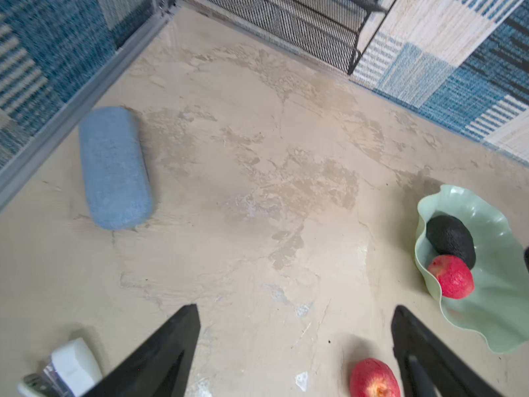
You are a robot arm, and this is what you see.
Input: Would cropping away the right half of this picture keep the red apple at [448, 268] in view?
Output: No
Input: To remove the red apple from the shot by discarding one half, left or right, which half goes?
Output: Right
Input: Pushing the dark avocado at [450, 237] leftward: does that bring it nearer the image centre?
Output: Yes
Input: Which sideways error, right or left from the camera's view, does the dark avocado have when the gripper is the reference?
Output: Right
